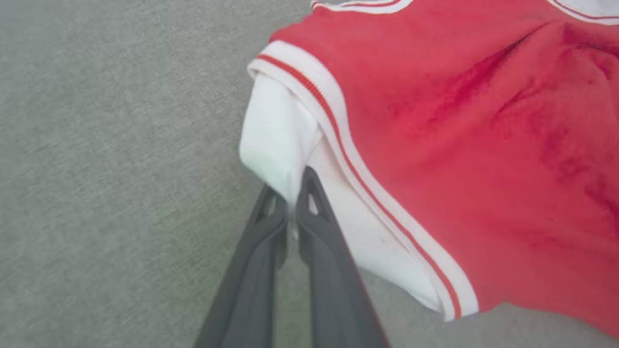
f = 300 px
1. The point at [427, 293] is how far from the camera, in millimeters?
150 millimeters
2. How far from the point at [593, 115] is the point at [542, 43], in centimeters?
6.3 centimeters
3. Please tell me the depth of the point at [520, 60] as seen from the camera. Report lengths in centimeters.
20.3 centimeters
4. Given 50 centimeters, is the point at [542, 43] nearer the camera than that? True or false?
True
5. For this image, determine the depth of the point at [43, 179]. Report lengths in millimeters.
150 millimeters
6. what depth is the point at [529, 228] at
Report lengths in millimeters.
178 millimeters
